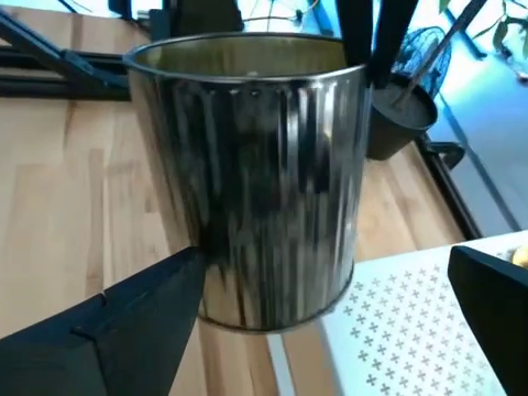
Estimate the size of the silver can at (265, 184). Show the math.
True size ≈ 11.0 cm
Edge pixels: (240, 33), (290, 326)
Size in the image = √((290 − 240)² + (326 − 33)²) = 297 px
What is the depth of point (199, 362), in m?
0.352
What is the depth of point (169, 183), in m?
0.105
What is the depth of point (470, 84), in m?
2.506
